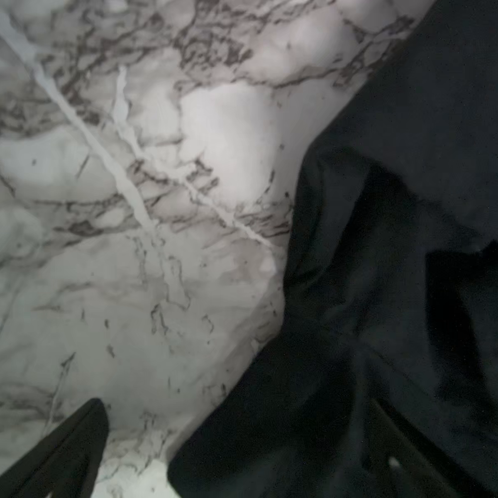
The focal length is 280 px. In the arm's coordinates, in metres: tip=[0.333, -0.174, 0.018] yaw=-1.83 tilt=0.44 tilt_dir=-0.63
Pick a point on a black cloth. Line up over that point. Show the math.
Black cloth: at (404, 286)
Going straight down, the gripper lands at: (227, 394)
Offset right in the picture ≈ 0.068 m
Offset up in the picture ≈ 0.038 m
Picture right, in the arm's axes = (cos(yaw), sin(yaw)) = (cos(-1.83), sin(-1.83)) = (-0.256, -0.967)
Picture up, in the arm's axes = (-sin(yaw), cos(yaw)) = (0.967, -0.256)
Move = offset right × picture right + offset up × picture up = 0.068 × (-0.256, -0.967) + 0.038 × (0.967, -0.256) = (0.019, -0.075) m
Goal = tip + move = (0.333, -0.174) + (0.019, -0.075) = (0.352, -0.249) m
Length of the move = √(0.019² + (-0.075)²) = 0.077 m
Lined up already (within 0.02 m)? 0.077 ≥ 0.02, so no
